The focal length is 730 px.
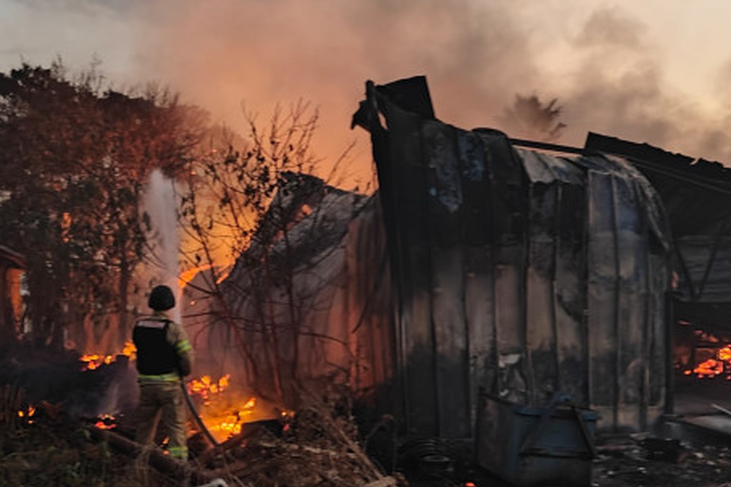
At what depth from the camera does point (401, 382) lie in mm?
10628

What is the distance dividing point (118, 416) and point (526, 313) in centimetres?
728

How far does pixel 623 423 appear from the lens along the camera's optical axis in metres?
11.8

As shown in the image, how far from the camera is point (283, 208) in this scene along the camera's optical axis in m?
12.5

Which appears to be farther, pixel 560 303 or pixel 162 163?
pixel 162 163

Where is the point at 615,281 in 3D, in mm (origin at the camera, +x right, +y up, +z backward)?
(4113, -622, -11954)

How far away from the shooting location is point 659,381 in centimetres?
1215

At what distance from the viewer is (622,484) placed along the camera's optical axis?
30.1 ft

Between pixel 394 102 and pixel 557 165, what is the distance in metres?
2.97

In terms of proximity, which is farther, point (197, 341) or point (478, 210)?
point (197, 341)

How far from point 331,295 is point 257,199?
275 cm

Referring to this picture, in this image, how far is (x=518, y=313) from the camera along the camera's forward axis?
11304 millimetres

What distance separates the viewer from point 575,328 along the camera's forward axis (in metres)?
11.7

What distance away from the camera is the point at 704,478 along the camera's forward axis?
370 inches

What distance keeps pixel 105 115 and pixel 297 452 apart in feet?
59.6

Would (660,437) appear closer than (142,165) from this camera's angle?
Yes

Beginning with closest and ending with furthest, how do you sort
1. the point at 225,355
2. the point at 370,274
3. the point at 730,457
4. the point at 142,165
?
the point at 730,457
the point at 370,274
the point at 225,355
the point at 142,165

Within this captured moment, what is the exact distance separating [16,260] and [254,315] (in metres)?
6.63

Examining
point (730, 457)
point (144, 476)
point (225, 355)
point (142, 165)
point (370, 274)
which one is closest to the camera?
point (144, 476)

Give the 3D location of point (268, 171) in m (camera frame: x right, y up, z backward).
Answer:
(-1.66, 1.23, -12.55)

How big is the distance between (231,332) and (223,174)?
196 inches

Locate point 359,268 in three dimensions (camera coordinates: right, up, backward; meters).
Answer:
(-0.11, -0.46, -13.41)

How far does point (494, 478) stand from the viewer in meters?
9.29
